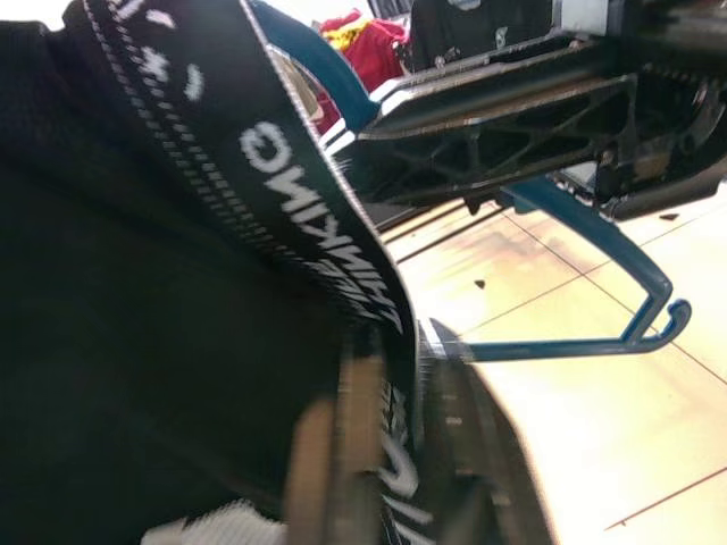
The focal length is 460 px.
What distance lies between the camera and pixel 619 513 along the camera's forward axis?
0.79 meters

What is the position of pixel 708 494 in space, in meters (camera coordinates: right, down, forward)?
(0.571, 0.377, 0.773)

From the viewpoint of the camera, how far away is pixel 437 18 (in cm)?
96.3

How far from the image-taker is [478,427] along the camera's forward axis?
0.236 ft

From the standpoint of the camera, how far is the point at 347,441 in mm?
70

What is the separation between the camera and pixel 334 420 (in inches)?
2.87

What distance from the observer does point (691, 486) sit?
784 millimetres

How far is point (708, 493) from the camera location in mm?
774

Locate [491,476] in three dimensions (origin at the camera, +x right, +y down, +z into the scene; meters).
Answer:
(0.018, 0.030, 0.066)

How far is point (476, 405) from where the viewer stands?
7.5 cm

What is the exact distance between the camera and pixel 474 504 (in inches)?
2.56
